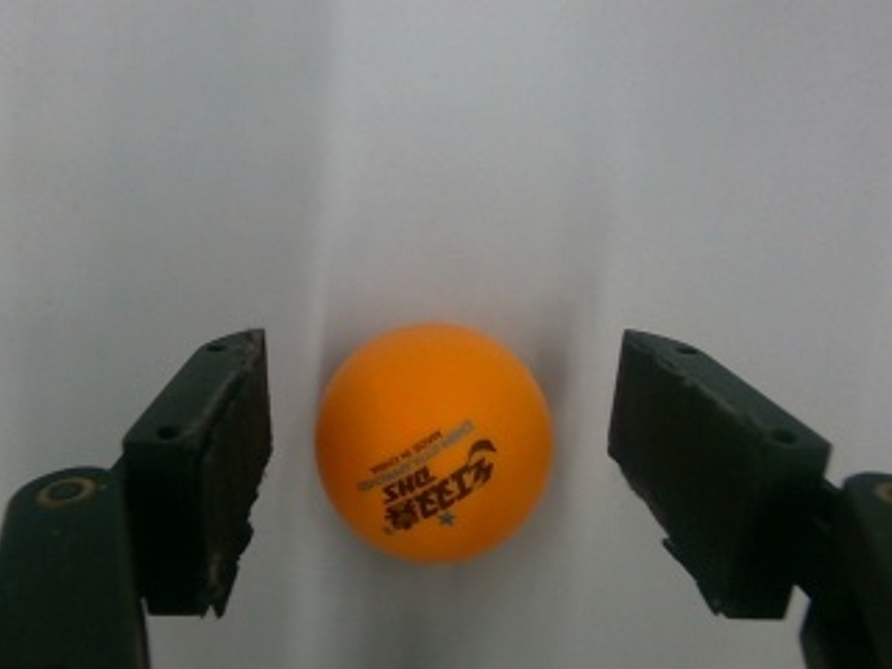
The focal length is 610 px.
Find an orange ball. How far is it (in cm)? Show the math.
Location: (433, 425)
Endpoints: (433, 324), (433, 561)
Apparent size = 561 − 324 = 237 px
Real size ≈ 3.7 cm
Distance from the camera = focal length × real size / apparent size = 610 × 3.7 / 237 = 9.5 cm
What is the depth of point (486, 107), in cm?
12.1
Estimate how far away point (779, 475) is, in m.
0.06
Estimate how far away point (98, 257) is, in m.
0.13
